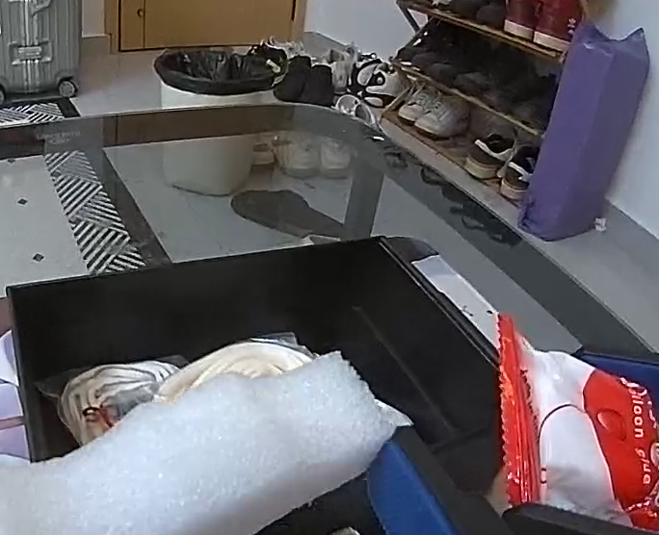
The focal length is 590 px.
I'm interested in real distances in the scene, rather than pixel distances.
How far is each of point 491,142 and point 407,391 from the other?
1562 millimetres

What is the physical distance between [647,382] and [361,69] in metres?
2.042

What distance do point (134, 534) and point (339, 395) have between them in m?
0.048

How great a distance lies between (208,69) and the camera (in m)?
1.330

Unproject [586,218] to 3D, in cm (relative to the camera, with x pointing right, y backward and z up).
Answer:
(73.7, -156.4, 13.3)

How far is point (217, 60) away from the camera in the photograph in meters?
1.342

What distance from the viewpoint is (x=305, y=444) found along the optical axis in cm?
10.4

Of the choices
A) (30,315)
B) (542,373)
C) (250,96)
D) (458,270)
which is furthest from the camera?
(250,96)

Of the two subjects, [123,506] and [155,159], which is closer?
[123,506]

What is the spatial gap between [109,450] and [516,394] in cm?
11.3

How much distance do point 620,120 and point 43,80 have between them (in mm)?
1706

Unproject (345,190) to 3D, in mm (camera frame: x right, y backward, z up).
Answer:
(15, -532, 69)

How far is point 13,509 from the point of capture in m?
0.074

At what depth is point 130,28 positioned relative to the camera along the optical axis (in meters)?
2.204

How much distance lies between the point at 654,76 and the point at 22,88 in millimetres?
1880

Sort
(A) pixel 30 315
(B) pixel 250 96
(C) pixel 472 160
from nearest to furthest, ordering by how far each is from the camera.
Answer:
(A) pixel 30 315, (B) pixel 250 96, (C) pixel 472 160

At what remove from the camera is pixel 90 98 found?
1.747 metres

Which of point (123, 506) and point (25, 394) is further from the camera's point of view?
point (25, 394)

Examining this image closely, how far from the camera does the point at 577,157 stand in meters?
1.394

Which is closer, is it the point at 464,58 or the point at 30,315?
the point at 30,315

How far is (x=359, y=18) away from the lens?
7.653 feet

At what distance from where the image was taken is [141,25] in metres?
2.227

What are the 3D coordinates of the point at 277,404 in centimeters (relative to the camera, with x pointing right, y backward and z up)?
(-0.9, -10.7, -2.5)
